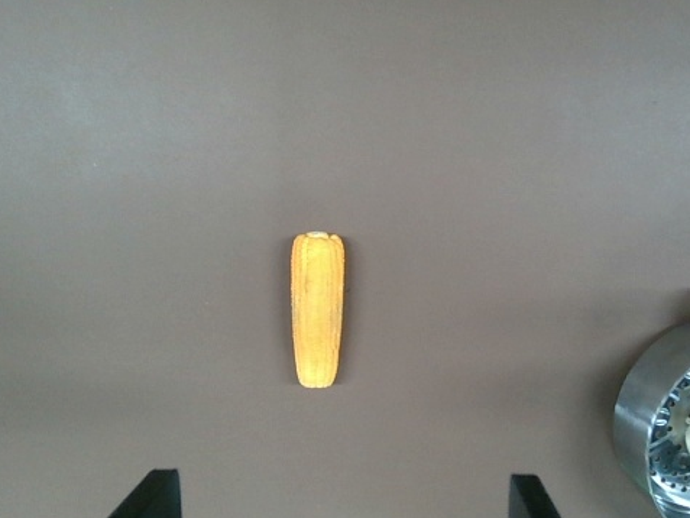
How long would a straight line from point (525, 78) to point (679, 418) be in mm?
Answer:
About 403 mm
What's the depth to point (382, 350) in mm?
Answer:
About 588 mm
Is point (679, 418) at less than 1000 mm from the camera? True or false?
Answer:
True
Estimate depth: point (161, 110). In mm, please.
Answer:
About 565 mm
